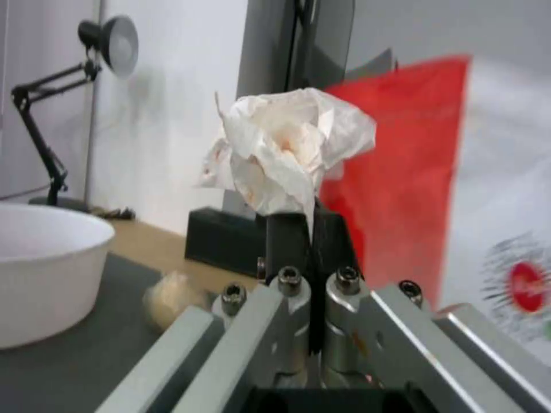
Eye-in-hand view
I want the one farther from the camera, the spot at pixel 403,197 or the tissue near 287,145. spot at pixel 403,197
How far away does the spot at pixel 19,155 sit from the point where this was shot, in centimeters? 107.8
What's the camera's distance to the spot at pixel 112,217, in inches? 35.7
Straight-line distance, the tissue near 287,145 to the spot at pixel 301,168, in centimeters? 1.5
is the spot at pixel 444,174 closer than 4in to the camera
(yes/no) No
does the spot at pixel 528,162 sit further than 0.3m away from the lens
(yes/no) No
